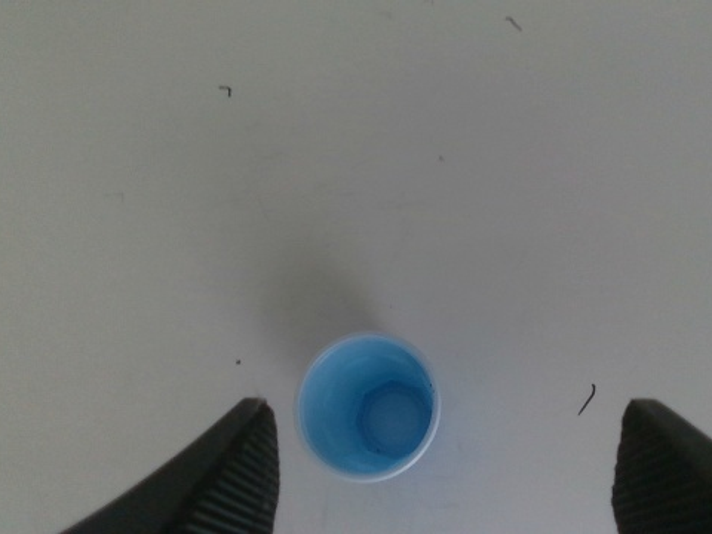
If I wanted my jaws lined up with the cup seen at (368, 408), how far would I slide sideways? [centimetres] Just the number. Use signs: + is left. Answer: 3.2
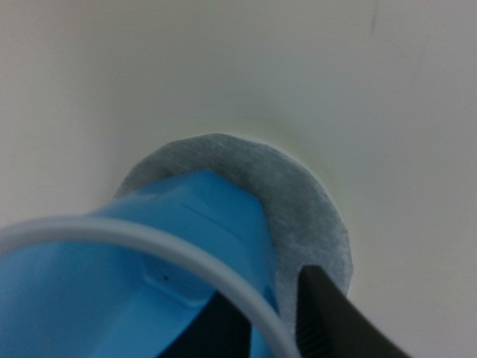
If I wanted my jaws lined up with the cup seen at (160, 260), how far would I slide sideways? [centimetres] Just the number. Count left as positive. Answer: 3.9
